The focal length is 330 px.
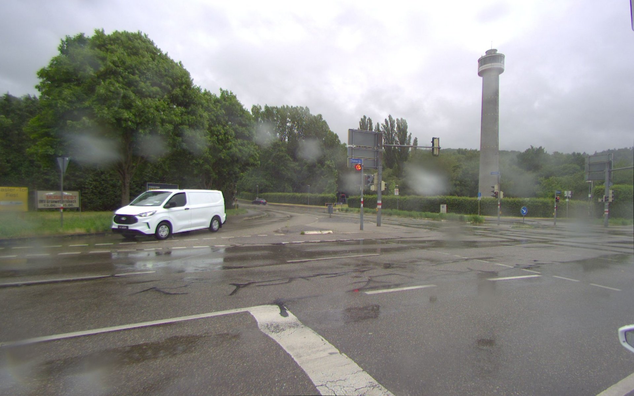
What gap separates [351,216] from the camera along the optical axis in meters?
25.3

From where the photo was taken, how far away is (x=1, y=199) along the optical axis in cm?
1748

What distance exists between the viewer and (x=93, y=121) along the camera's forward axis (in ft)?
56.5

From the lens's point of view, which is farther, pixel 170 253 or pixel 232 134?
pixel 232 134

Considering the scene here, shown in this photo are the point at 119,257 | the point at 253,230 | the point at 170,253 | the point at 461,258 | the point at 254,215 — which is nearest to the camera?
the point at 461,258

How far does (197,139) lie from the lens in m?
27.8

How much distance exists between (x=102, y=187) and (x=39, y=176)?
221 inches

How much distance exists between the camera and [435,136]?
23739 millimetres

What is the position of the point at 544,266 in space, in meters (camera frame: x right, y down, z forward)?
(5.27, 1.48, 7.64)

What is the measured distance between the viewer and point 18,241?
1158cm

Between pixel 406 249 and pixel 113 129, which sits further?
pixel 113 129

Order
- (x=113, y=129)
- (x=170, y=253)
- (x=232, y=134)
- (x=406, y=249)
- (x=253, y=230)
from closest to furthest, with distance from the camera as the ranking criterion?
(x=406, y=249) → (x=170, y=253) → (x=253, y=230) → (x=113, y=129) → (x=232, y=134)

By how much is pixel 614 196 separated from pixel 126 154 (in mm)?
50591

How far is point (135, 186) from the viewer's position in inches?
1537

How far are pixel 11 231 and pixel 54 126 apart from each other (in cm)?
1025

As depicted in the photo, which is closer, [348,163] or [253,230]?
[253,230]

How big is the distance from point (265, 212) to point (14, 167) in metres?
26.8

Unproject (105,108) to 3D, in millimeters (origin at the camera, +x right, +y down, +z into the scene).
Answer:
(-11412, -4705, 17330)

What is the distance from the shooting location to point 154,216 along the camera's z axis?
12480 mm

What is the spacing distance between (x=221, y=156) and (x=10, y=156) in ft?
83.3

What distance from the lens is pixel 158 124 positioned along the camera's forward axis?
19.8 meters

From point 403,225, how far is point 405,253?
10.7m

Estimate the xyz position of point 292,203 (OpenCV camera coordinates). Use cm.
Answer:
(-573, 69, 6982)
